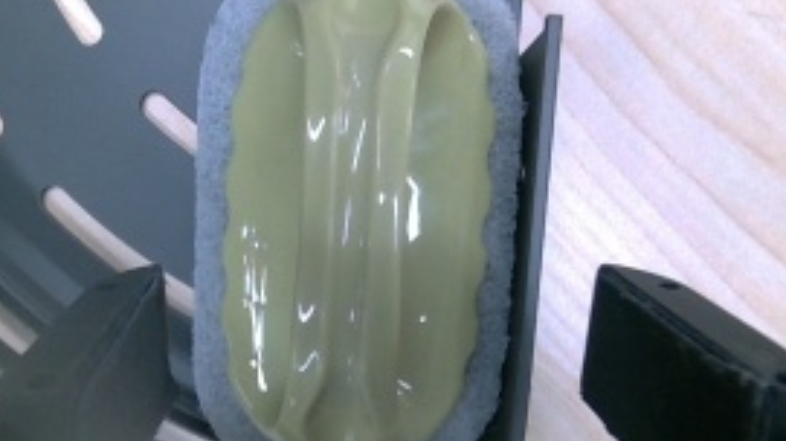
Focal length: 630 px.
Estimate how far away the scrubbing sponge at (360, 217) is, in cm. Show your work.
Physical size: about 7.7 cm
Opposite edges: (199, 214), (512, 221)
Size in pixels = sqrt((512 - 199)^2 + (221 - 214)^2) = 313 px
Distance from the camera = focal length * physical size / size in pixels = 630 * 7.7 / 313 = 15.5 cm
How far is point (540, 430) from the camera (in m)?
0.18
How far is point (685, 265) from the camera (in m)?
0.18
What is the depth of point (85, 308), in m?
0.09
